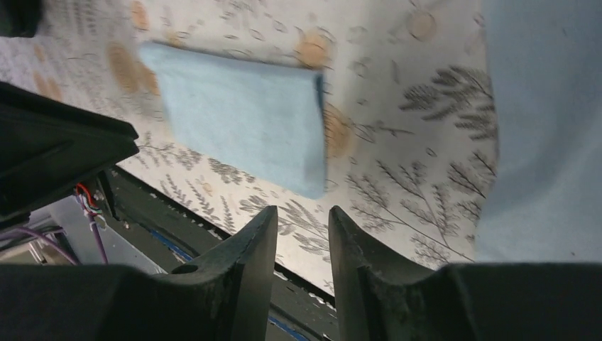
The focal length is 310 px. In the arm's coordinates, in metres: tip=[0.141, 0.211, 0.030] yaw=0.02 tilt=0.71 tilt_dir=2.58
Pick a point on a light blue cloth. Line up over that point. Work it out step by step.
Light blue cloth: pixel (243, 110)
Where the gripper would land: (330, 188)
Gap right in the picture ≈ -0.059 m
Gap up in the picture ≈ 0.034 m
Picture right, in the arm's axes = (cos(yaw), sin(yaw)) = (cos(0.02), sin(0.02)) = (1.000, 0.020)
Picture up, in the arm's axes = (-sin(yaw), cos(yaw)) = (-0.020, 1.000)
Move = gap right × picture right + gap up × picture up = -0.059 × (1.000, 0.020) + 0.034 × (-0.020, 1.000) = (-0.060, 0.033) m
Goal = tip + move = (0.141, 0.211) + (-0.060, 0.033) = (0.081, 0.244) m
Length of the move = √((-0.060)² + 0.033²) = 0.068 m
Lined up before the move (within 0.02 m)? 0.068 ≥ 0.02, so no
